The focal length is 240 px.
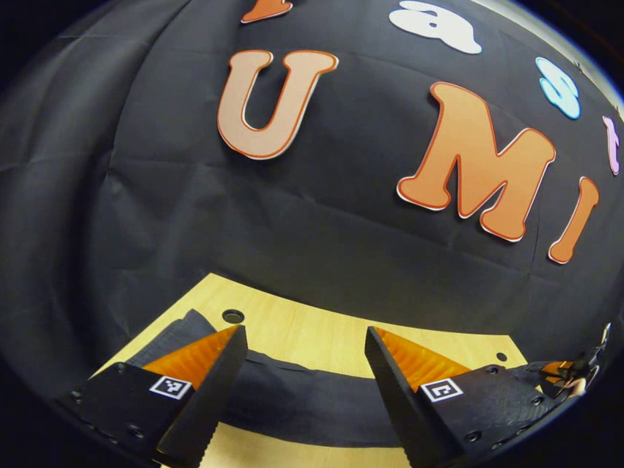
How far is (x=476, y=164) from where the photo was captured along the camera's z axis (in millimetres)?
403

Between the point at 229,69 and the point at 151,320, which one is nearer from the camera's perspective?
the point at 229,69

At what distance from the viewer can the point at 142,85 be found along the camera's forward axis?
42.0cm

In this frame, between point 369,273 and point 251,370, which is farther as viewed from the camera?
point 369,273

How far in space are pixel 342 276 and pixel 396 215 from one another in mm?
248

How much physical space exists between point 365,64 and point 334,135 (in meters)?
0.21

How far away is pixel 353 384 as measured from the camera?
0.43 m

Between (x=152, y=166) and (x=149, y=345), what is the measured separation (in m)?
0.55

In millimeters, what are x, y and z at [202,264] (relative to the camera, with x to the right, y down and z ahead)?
(-371, 118, 726)

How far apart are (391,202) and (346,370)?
46.0cm

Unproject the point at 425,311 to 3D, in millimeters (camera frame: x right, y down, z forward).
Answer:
(361, 279, 646)

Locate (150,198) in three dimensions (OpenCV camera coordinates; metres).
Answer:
(-0.498, -0.124, 0.595)

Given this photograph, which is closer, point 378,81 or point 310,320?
point 378,81

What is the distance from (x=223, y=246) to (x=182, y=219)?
0.16m

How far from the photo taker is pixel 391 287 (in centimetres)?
61.8

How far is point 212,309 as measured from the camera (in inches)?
22.13

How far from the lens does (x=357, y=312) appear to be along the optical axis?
698mm

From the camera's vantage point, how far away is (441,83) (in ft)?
1.12

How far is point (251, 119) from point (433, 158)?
43.0 cm

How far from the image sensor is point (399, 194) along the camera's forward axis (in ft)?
1.56

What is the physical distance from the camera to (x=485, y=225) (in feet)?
1.52
